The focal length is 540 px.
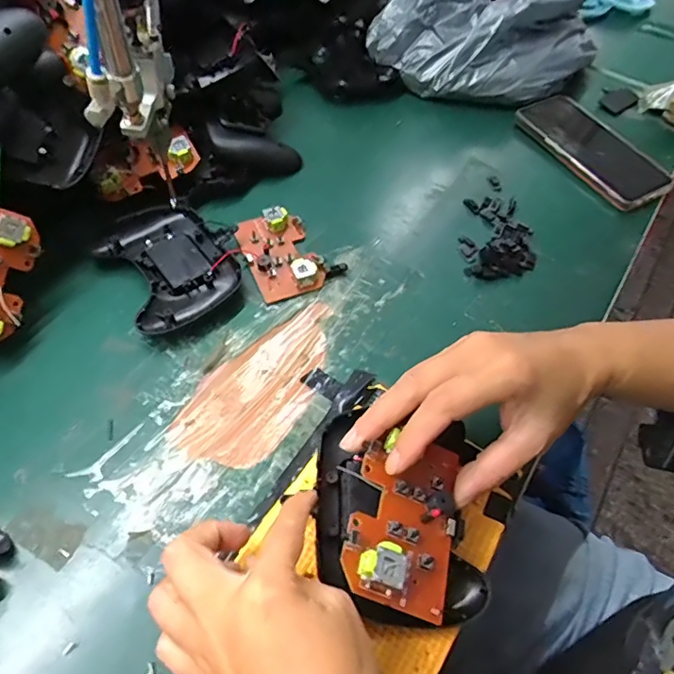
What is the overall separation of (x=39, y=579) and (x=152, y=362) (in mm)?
151

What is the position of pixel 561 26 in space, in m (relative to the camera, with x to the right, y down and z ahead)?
(0.254, -0.351, 0.607)

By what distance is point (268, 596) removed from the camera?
22.2cm

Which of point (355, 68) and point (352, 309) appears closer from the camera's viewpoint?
point (352, 309)

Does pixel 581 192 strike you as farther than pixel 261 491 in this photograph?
Yes

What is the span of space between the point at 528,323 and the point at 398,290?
10.9 cm

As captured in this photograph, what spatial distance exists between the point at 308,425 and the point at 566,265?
10.76 inches

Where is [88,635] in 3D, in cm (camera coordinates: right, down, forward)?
(-13.3, 16.0, 29.4)

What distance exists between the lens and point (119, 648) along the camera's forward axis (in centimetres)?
29.0

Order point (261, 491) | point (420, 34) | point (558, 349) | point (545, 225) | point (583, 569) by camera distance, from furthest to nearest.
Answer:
1. point (420, 34)
2. point (545, 225)
3. point (583, 569)
4. point (261, 491)
5. point (558, 349)

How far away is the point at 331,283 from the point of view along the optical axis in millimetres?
447

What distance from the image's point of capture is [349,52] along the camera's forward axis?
2.084 feet

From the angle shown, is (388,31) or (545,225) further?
(388,31)

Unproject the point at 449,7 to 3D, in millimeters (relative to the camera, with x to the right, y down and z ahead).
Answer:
(121, -354, 579)

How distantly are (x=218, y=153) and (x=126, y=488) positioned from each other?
309 millimetres

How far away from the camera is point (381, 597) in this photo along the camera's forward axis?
0.254 metres

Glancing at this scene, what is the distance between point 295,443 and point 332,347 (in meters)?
0.084

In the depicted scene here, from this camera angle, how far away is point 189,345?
0.408 m

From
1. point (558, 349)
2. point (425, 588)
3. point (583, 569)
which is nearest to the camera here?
point (425, 588)

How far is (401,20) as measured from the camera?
60.0cm

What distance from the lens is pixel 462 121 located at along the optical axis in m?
0.613

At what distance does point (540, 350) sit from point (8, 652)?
1.072 feet

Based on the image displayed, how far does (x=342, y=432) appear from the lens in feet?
1.092
